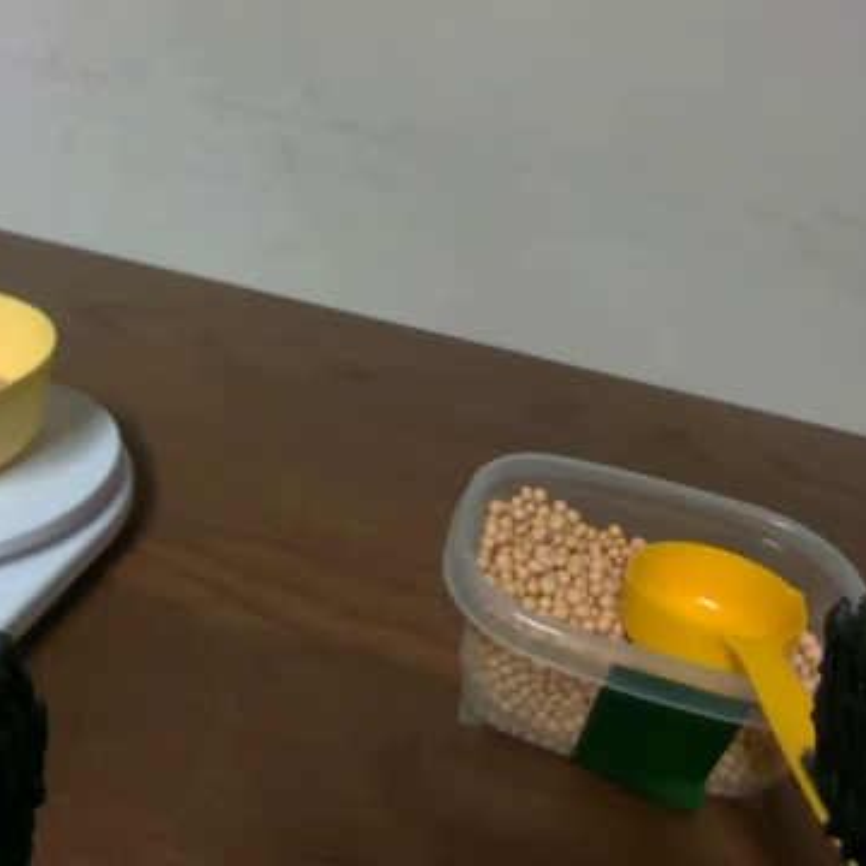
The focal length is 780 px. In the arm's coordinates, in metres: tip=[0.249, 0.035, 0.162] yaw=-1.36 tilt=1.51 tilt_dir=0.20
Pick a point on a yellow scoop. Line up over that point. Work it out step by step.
Yellow scoop: at (718, 604)
Spot straight below the gripper: below the picture
Gap right in the picture ~ 0.126 m
Gap up in the picture ~ 0.151 m
Picture right, in the arm's axes = (cos(yaw), sin(yaw)) = (cos(-1.36), sin(-1.36)) = (0.209, -0.978)
Picture up, in the arm's axes = (-sin(yaw), cos(yaw)) = (0.978, 0.209)
Move = gap right * picture right + gap up * picture up = 0.126 * (0.209, -0.978) + 0.151 * (0.978, 0.209) = (0.174, -0.092) m
Goal = tip + move = (0.249, 0.035) + (0.174, -0.092) = (0.423, -0.057) m
Distance to move = sqrt(0.174**2 + (-0.092)**2) = 0.197 m
Lined up before moving (within 0.02 m)? 0.197 >= 0.02, so no
